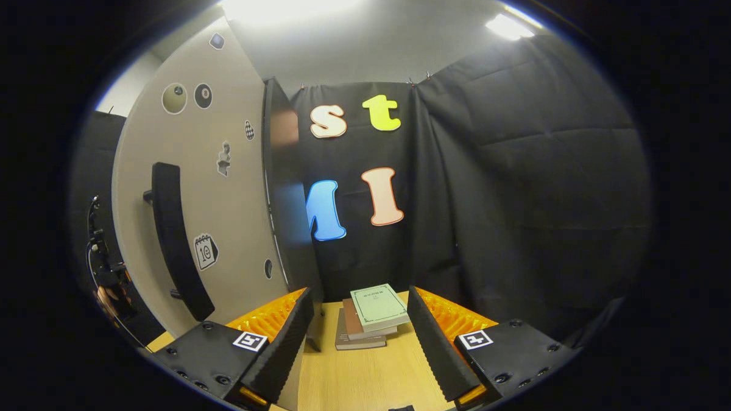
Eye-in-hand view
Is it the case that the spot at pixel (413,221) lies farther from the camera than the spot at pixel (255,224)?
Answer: Yes
